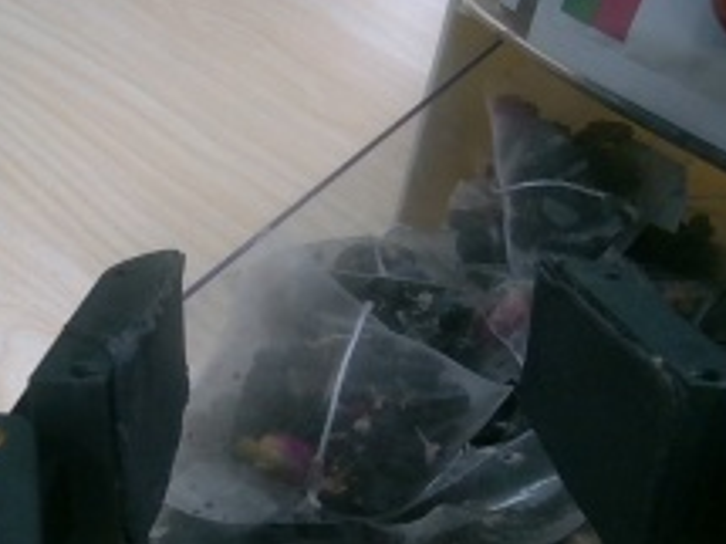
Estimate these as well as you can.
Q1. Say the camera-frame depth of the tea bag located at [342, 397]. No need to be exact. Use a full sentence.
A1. From the lens, the tea bag located at [342, 397] is about 13 centimeters away.

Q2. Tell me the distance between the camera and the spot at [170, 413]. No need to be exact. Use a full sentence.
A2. The photo places the spot at [170, 413] at a depth of 9 centimeters.

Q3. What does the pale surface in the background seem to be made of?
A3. It seems to be made of light wood, or something with a wood-grain finish.

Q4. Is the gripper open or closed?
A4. The gripper is open, with a wide gap between its two dark jaws.

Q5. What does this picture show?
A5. Two dark gripper jaws are held over see-through mesh tea bags filled with dark leaves and bits of dried flower, some of them in a clear container, with a pale wood-grain surface behind.

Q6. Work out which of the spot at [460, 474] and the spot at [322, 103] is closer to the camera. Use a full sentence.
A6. Of the spot at [460, 474] and the spot at [322, 103], the one in front from the camera's view is the spot at [460, 474].

